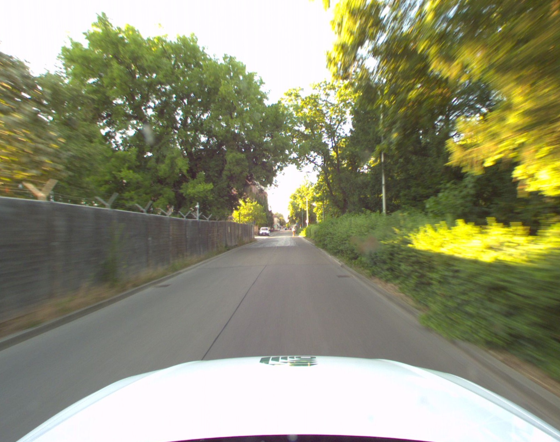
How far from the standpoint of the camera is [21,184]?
9846 millimetres

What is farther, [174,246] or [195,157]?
[195,157]

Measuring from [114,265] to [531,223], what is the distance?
10392mm

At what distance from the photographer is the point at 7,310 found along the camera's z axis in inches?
228

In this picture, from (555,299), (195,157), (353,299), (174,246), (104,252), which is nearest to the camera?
(555,299)

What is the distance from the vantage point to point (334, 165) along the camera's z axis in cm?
4444

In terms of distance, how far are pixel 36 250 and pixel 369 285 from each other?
7339 millimetres

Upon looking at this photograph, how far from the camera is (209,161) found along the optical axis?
26.2 metres

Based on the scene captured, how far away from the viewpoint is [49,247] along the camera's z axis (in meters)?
6.91

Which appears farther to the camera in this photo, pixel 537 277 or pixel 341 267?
pixel 341 267

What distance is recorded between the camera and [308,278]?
426 inches

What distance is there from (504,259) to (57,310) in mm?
7571

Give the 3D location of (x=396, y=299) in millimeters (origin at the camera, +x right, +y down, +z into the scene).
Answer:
(2307, 1535, 6764)

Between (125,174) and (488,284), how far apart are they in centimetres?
1989

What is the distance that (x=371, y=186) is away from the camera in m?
17.3

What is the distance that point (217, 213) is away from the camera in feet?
78.4

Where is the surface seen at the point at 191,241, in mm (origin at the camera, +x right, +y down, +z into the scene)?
(-4464, 1035, 17485)

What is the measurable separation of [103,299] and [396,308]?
6.50 meters

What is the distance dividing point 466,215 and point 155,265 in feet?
34.2

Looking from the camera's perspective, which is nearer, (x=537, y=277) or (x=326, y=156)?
(x=537, y=277)

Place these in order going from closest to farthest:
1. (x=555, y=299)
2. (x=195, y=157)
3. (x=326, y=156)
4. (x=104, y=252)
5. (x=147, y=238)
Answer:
1. (x=555, y=299)
2. (x=104, y=252)
3. (x=147, y=238)
4. (x=195, y=157)
5. (x=326, y=156)

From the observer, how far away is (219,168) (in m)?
25.6

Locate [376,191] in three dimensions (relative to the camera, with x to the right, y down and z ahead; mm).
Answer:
(4830, -1429, 17089)
